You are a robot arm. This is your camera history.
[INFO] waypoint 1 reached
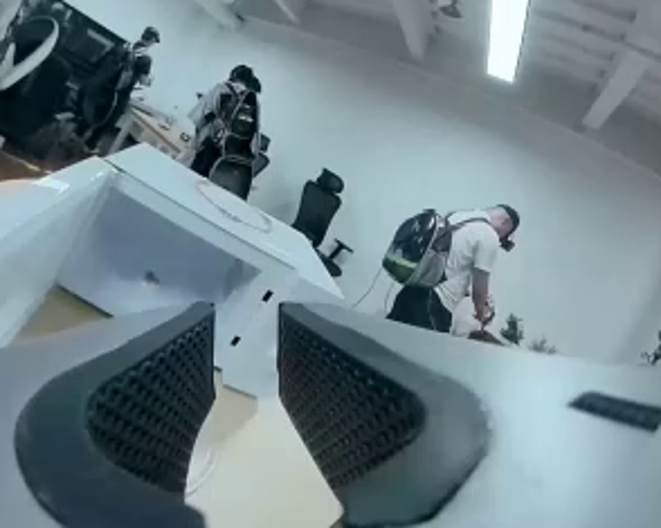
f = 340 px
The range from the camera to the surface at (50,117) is 5ft.
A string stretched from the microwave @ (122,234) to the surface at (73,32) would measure 13ft.
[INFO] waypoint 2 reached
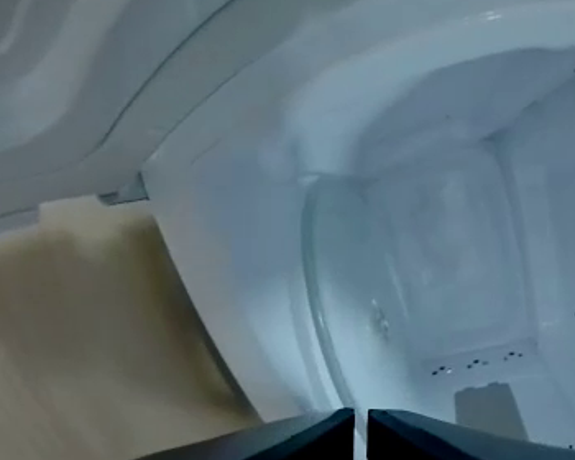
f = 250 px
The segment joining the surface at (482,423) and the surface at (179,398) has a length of 1ft.
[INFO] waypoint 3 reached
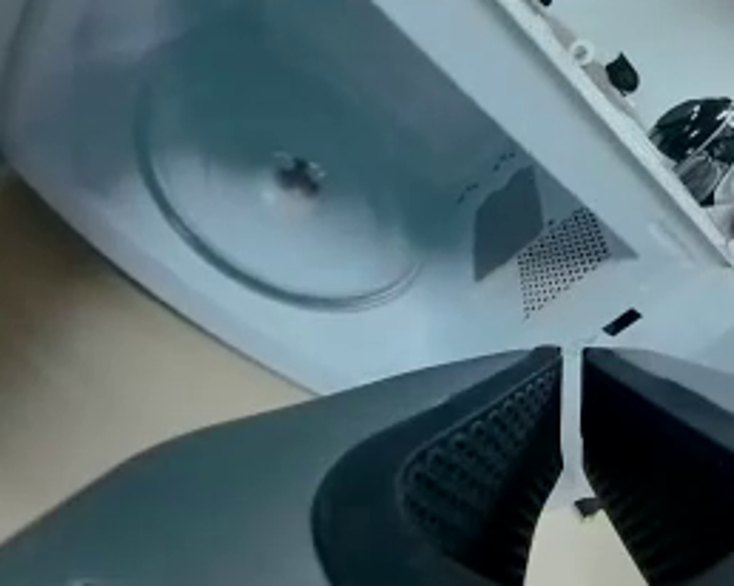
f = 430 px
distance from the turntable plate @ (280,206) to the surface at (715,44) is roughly 10ft
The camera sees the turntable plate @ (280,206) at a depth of 1ft.
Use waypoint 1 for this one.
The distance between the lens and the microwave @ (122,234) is 2ft.
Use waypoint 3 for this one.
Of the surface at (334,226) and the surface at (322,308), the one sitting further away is the surface at (334,226).
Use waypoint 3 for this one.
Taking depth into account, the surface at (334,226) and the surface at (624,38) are 10ft apart.
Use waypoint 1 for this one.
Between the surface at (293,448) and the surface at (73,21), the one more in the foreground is the surface at (293,448).
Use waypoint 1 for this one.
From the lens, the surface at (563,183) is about 9ft away.
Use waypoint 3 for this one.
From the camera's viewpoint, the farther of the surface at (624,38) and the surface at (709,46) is the surface at (624,38).
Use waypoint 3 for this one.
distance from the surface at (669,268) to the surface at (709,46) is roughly 9ft
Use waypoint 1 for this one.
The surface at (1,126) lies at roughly 4ft from the camera.
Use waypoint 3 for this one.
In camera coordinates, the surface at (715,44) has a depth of 6ft.
